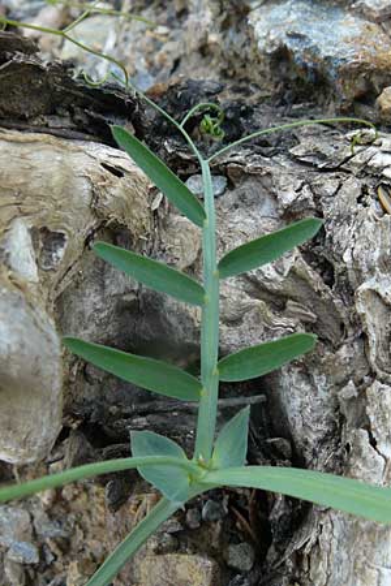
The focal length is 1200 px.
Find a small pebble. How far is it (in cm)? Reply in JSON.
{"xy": [200, 188], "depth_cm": 37.3}
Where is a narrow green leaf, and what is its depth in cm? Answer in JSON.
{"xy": [138, 370], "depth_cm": 30.8}
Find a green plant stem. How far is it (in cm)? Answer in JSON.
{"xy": [209, 328], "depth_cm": 31.5}
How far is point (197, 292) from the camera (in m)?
0.318
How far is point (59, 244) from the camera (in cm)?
32.7
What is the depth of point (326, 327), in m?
0.349
